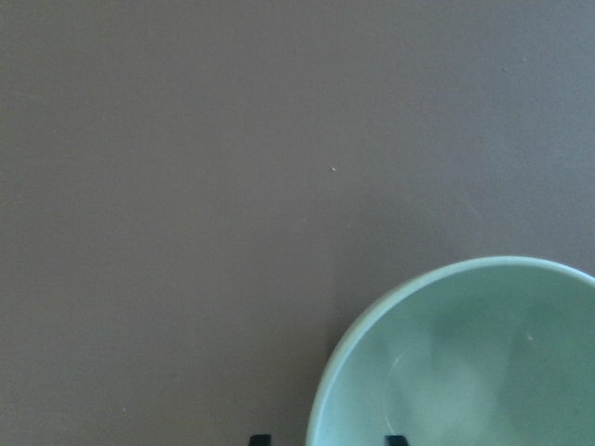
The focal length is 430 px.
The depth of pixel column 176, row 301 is 7 in.
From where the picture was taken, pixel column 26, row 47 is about 7 in away.
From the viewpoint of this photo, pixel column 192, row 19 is 7 in away.
